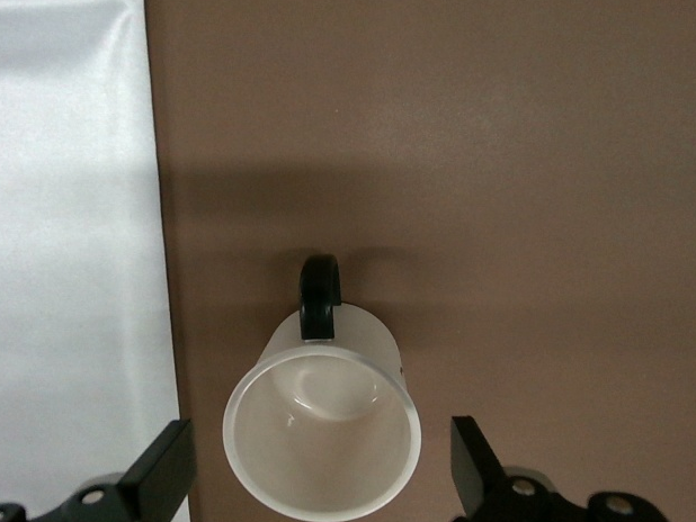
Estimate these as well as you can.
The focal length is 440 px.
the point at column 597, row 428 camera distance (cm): 29
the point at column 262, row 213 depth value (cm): 27
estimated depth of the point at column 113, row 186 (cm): 27
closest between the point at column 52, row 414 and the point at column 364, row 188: point at column 364, row 188
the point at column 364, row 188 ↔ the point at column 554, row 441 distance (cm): 22
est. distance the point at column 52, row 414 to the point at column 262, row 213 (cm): 21
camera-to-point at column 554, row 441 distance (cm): 29
